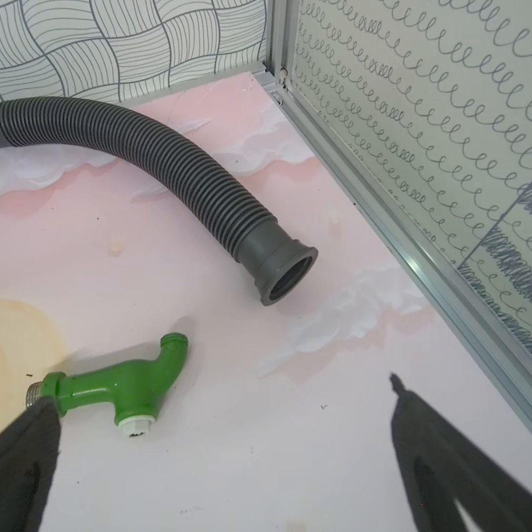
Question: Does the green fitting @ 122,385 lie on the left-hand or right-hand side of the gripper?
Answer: Left

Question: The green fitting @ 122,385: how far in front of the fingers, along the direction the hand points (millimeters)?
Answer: 96 millimeters

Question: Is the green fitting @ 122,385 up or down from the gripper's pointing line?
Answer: Down

